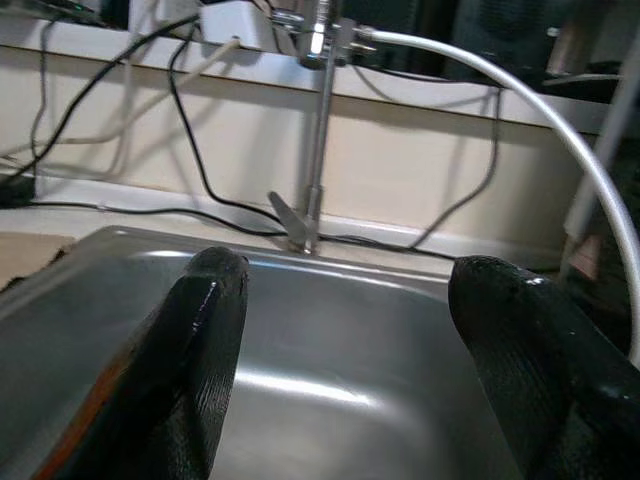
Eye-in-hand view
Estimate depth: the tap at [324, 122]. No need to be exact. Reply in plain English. 46 centimeters, roughly.
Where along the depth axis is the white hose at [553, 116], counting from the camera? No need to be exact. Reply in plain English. Depth: 27 centimeters.
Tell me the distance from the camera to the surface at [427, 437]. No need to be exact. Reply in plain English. Somewhere near 46 centimeters.
